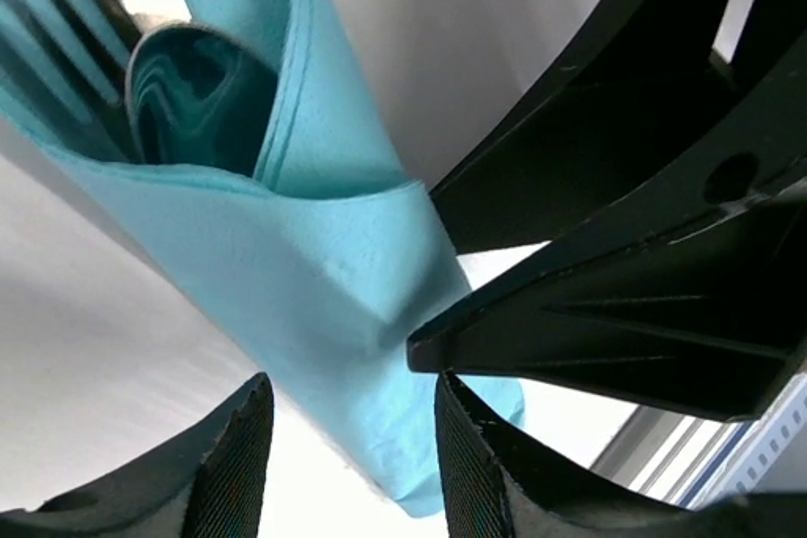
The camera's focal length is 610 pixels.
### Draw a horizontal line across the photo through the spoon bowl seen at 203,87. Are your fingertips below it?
Yes.

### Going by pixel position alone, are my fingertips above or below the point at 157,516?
The fingertips appear above the point at 157,516 in the photo.

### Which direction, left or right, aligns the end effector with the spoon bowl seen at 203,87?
The spoon bowl seen at 203,87? left.

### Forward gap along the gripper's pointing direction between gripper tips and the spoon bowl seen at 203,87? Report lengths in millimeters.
39 mm along the approach axis.

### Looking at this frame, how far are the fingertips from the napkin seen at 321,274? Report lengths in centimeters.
Something like 3.0 cm.

